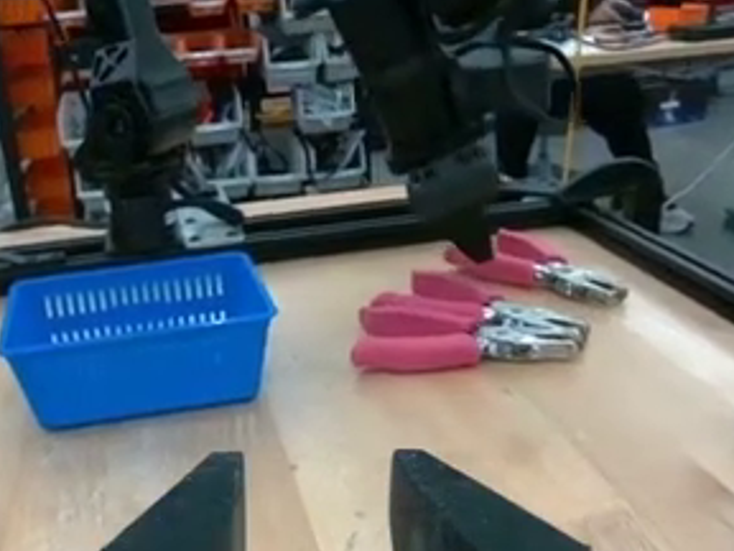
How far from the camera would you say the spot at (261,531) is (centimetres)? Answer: 36.1cm
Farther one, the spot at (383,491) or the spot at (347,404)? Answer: the spot at (347,404)
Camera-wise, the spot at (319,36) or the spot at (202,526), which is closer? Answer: the spot at (202,526)
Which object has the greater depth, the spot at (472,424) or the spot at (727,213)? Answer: the spot at (727,213)
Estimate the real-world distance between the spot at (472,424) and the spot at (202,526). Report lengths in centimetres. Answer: 37.8cm
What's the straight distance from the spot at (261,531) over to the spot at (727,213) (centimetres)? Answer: 321.8cm
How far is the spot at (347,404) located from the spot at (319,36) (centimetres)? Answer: 183.0cm
